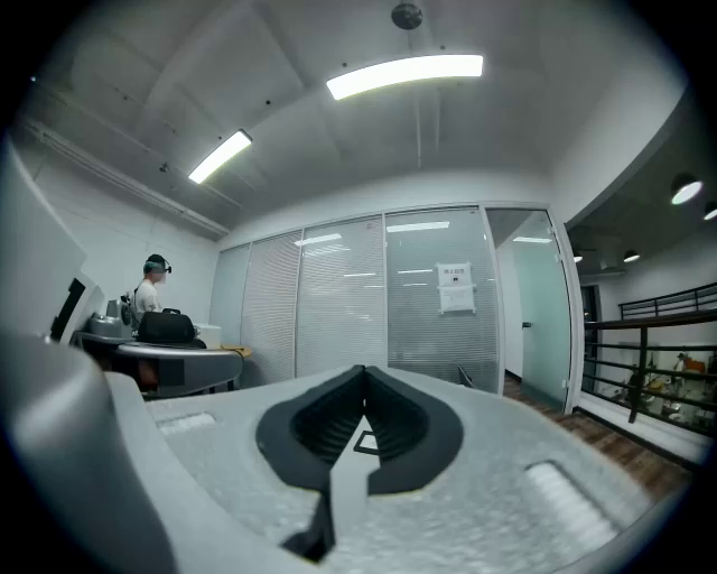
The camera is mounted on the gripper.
- the spot at pixel [381, 179] vs the spot at pixel [291, 212], which is further away
= spot at pixel [291, 212]
- the spot at pixel [255, 257] vs the spot at pixel [338, 353], which is further away
= spot at pixel [255, 257]
- the spot at pixel [379, 315] vs the spot at pixel [230, 206], which is further away
= spot at pixel [230, 206]
- Find the distance between the spot at pixel [502, 266] and the camera. In cm, please.
= 158
- Estimate the true distance between the spot at pixel [338, 353] and the spot at pixel [291, 212]. In cm, please.
= 212
- I'm wondering how far the spot at pixel [230, 206] is from the spot at pixel [381, 179]. In cm, please.
= 336
